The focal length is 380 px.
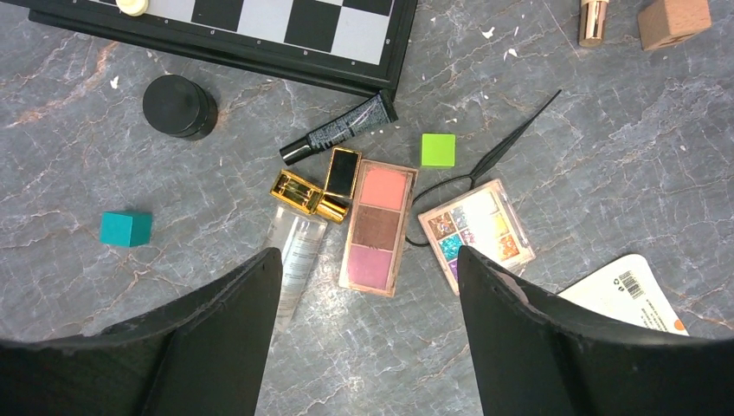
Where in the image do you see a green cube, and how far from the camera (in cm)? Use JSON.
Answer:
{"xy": [438, 149], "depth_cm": 28.3}

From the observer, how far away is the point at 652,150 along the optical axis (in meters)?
0.30

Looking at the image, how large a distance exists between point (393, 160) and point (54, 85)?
0.969 feet

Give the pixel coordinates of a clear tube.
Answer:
[294,260]

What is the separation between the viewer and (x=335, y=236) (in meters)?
0.31

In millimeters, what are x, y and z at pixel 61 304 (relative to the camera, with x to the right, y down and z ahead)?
(-269, 82, 320)

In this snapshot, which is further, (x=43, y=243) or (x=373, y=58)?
(x=43, y=243)

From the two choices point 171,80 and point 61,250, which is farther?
point 61,250

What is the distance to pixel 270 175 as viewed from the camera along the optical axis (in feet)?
1.02

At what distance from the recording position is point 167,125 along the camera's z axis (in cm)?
28.1

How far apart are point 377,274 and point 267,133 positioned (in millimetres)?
148

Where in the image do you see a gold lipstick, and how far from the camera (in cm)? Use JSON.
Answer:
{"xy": [297, 191], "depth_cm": 28.9}

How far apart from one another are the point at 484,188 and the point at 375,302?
128 millimetres

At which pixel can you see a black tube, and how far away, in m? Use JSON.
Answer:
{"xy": [342, 128], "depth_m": 0.291}

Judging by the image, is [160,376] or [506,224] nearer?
[160,376]

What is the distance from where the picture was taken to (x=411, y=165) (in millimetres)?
308

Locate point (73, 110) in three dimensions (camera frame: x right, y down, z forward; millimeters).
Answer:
(-256, -84, 316)

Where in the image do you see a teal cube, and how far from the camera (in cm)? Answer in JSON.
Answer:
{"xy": [125, 229], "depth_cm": 29.1}

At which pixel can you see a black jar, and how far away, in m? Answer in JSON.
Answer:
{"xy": [179, 106], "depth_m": 0.280}

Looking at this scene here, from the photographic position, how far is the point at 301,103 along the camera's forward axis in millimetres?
310

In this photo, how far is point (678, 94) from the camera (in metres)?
0.30

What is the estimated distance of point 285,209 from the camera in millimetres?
284

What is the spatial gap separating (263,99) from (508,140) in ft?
0.67
